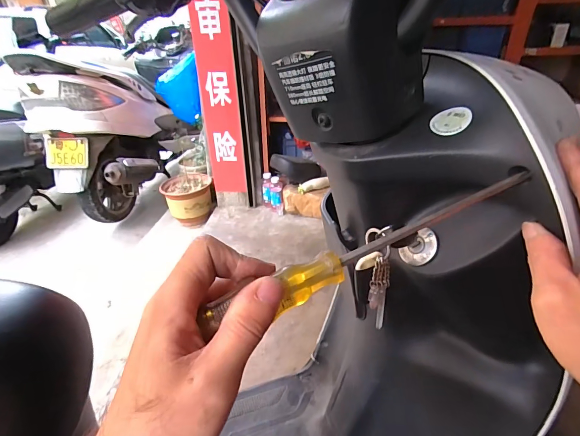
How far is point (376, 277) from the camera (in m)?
0.308
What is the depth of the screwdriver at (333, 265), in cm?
21.2
